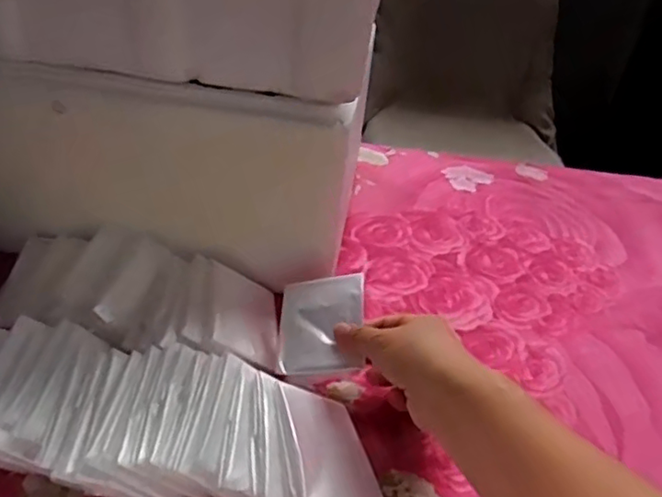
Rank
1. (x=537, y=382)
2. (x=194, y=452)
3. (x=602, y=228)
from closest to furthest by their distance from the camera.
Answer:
(x=194, y=452) → (x=537, y=382) → (x=602, y=228)

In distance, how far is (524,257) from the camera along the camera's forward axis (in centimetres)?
60.9

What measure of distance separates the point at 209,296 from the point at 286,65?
17.4 centimetres

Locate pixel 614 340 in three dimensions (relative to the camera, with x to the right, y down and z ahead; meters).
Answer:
(0.239, 0.078, 0.523)

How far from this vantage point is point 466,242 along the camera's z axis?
61.5 cm

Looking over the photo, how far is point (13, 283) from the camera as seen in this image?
1.526 feet

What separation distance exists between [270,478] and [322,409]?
2.68 inches

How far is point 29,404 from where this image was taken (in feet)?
1.221

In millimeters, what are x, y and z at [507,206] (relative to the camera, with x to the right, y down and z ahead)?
(194, -46, 681)

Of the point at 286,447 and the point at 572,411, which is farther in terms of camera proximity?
the point at 572,411

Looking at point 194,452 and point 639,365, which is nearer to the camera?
point 194,452

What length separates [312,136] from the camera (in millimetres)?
448

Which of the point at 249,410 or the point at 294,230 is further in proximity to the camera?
the point at 294,230

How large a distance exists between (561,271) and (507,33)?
854 millimetres

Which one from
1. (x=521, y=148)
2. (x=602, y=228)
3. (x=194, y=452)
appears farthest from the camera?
(x=521, y=148)

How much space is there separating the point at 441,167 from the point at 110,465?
0.515 meters

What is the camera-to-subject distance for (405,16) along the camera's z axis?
1.342 m

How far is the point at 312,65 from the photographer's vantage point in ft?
1.379

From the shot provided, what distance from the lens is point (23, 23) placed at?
423mm

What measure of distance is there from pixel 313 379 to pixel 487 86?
1.053m

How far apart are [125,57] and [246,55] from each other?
3.41 inches

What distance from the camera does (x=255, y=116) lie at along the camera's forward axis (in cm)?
45.2

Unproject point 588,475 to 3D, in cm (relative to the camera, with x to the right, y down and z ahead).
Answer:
(11.6, 10.2, 28.0)
